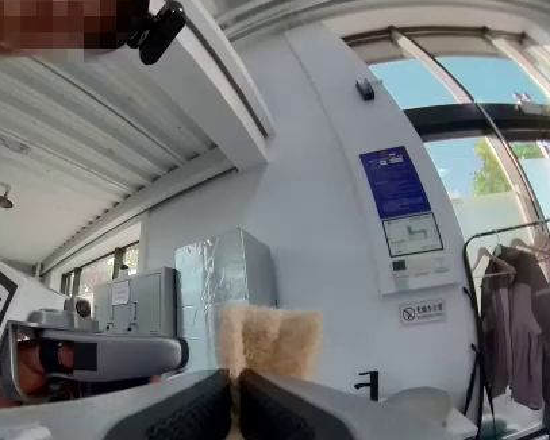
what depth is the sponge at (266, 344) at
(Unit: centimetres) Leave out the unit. 9.6
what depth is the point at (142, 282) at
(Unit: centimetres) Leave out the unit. 101.2
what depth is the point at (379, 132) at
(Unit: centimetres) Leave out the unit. 137.6
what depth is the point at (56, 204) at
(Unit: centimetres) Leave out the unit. 173.0
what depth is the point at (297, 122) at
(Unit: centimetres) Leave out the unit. 169.5
